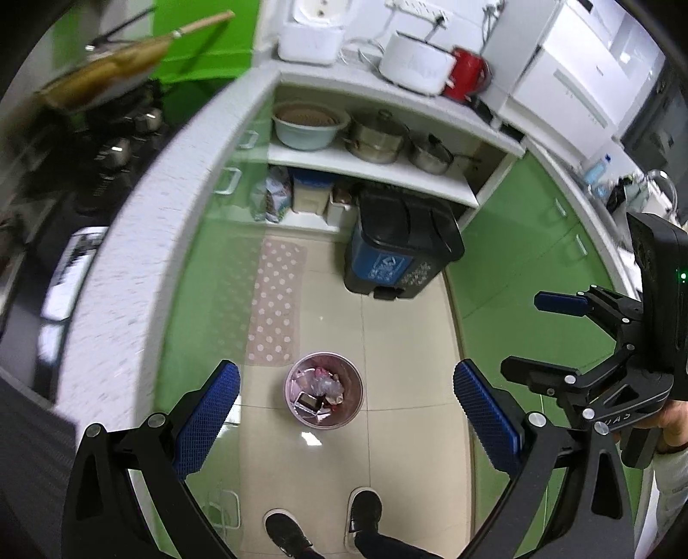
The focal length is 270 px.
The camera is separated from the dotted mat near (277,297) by 1.056 m.
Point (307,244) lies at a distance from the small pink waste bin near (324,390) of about 0.698 m.
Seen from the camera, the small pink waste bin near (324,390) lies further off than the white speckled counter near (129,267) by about 0.610 m.
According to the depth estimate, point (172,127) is 0.298 m from the camera.
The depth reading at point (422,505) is 0.750 m.
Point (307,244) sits 1.226 m from the camera.
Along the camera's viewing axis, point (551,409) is 0.569 m out.
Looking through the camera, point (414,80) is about 0.614 m away.
